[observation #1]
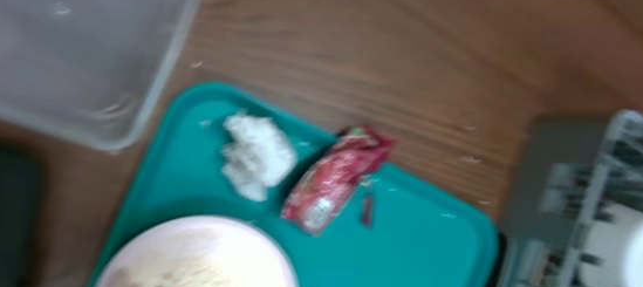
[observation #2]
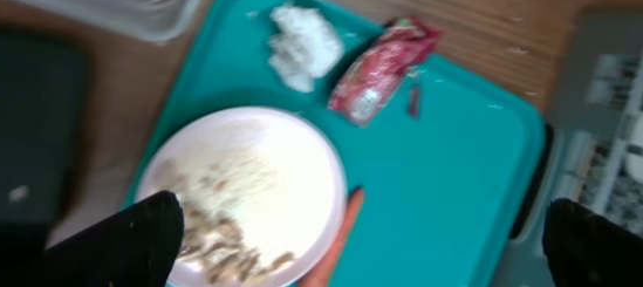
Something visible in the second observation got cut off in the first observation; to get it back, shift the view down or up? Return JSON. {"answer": "down"}
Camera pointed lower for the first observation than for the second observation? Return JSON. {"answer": "no"}
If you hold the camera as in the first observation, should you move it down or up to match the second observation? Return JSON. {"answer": "down"}
